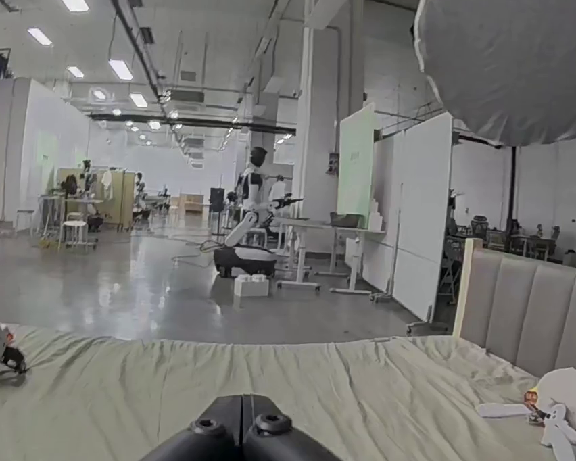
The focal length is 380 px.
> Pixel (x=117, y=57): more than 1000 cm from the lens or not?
No.
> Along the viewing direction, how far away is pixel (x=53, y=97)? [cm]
628.2 cm.
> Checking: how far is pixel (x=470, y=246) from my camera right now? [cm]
139.3 cm.
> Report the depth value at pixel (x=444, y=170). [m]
2.918 m.
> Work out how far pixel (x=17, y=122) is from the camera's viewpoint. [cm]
555.0 cm.
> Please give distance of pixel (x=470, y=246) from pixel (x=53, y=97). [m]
7.680 m.
